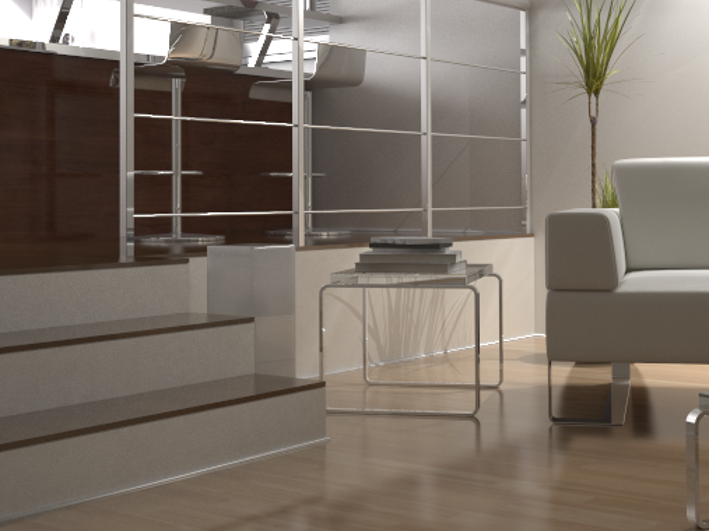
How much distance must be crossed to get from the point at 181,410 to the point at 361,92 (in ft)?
11.2

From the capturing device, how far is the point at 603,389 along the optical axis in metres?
3.93

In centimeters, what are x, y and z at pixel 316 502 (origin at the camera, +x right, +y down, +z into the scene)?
(-7, 48, 255)

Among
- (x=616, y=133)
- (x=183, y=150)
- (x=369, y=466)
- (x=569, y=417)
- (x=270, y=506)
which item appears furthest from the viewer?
(x=183, y=150)

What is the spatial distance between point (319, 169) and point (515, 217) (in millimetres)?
1180

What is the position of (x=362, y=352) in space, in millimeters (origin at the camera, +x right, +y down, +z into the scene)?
(33, 314, 4497)

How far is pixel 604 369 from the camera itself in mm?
4363

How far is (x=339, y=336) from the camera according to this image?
4.39m

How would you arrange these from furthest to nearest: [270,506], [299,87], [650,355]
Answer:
[299,87] > [650,355] > [270,506]

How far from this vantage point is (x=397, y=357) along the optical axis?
4.66 m

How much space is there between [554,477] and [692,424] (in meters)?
0.52

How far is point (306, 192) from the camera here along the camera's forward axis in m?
5.54

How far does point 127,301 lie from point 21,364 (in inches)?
22.7

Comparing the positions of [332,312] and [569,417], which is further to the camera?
[332,312]

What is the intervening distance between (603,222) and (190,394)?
1.13 meters

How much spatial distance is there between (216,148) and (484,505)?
3436 millimetres

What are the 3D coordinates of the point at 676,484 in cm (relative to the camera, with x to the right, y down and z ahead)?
(69, 47, 265)

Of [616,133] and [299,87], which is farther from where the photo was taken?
[616,133]

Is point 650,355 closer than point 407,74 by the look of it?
Yes

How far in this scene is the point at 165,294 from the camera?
11.2 ft

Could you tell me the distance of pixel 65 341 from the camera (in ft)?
9.35

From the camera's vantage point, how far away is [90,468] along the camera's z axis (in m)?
2.61

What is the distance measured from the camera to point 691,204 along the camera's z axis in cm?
370
